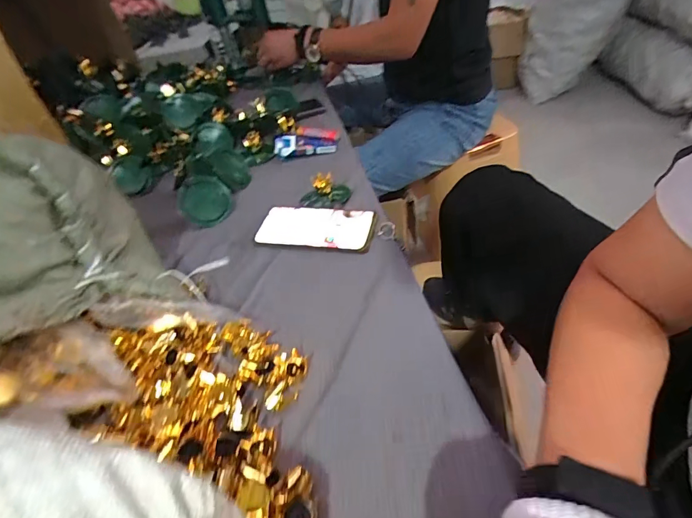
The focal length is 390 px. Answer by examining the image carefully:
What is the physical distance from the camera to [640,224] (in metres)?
0.295

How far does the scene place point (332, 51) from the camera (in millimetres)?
921

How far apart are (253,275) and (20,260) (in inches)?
8.99

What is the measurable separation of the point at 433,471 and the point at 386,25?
89.5 centimetres

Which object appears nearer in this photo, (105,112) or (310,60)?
(105,112)

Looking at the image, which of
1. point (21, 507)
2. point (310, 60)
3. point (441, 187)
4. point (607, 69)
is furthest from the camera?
point (607, 69)

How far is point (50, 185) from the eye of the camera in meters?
0.367

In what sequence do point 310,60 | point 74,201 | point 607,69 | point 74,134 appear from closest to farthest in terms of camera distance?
1. point 74,201
2. point 74,134
3. point 310,60
4. point 607,69

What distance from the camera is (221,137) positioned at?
2.510 feet

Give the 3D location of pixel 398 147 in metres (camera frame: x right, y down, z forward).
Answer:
(0.135, -0.286, 1.010)

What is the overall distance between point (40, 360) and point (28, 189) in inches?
6.12

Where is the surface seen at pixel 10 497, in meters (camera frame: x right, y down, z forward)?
(-0.182, 0.130, 0.219)

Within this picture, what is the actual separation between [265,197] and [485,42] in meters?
0.821

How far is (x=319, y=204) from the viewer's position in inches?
23.78

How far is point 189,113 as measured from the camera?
79.8 cm

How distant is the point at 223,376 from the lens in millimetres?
377

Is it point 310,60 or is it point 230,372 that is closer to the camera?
point 230,372

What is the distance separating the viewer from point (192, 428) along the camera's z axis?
0.327 metres

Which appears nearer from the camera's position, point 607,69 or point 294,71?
point 294,71

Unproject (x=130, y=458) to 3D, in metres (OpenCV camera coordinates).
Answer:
(-0.133, 0.124, 0.248)

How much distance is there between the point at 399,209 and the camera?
3.662 ft

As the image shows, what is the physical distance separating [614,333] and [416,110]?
925 millimetres

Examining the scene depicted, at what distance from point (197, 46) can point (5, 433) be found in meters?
1.729
